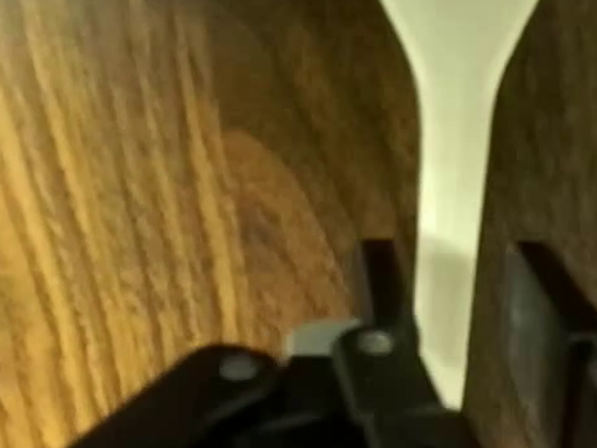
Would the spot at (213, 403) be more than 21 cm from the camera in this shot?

nope

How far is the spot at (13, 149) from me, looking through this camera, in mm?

~186 mm

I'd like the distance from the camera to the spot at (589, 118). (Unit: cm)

~18.6 cm

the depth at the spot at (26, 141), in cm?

~18.5 cm

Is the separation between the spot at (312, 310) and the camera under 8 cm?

nope

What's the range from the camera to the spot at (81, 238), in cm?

~19.4 cm

